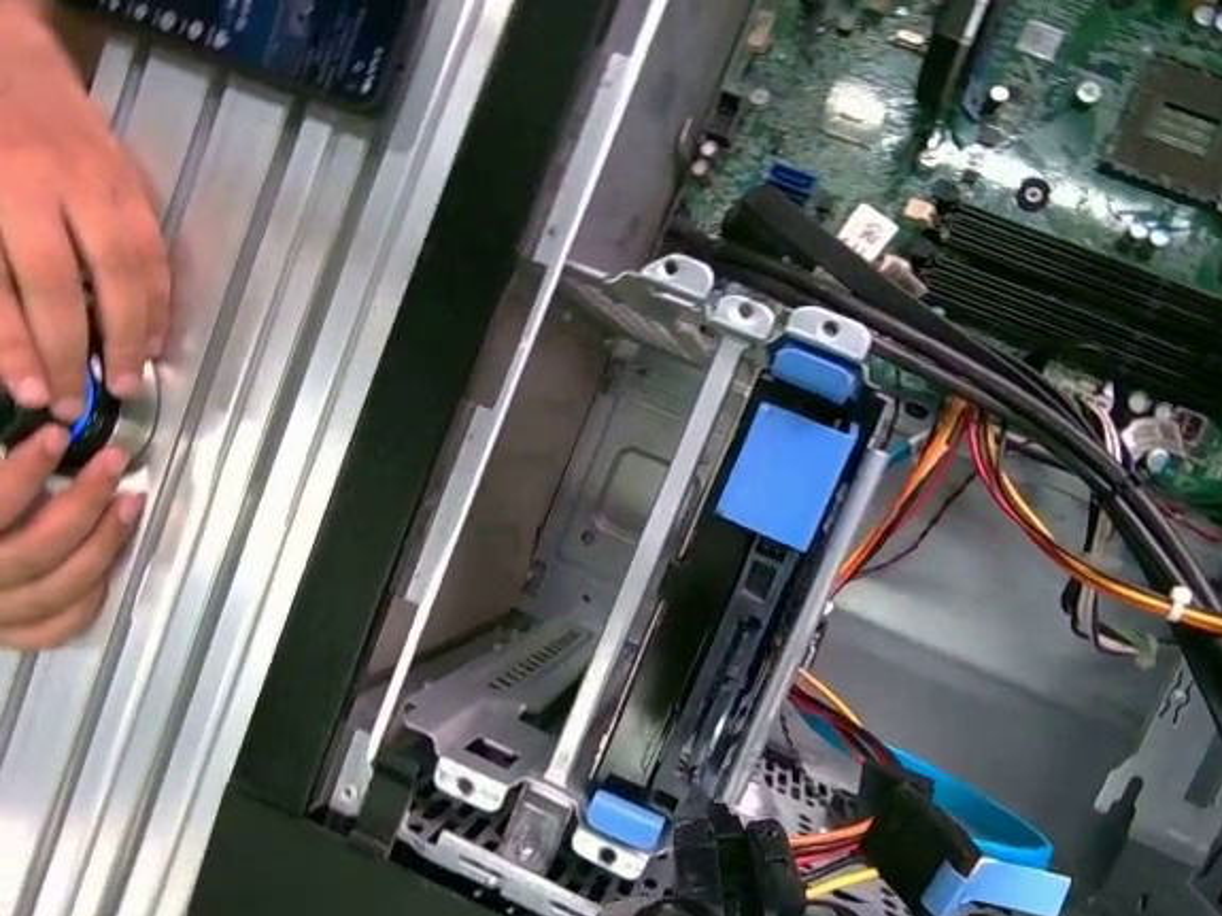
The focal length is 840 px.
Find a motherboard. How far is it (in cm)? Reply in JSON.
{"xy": [1112, 181], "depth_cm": 29.5}
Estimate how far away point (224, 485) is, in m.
0.369
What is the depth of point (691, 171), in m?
0.312
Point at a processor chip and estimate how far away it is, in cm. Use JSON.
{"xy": [1186, 122], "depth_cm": 28.9}
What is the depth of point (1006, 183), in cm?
30.0
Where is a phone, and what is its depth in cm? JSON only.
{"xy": [332, 52], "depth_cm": 33.9}
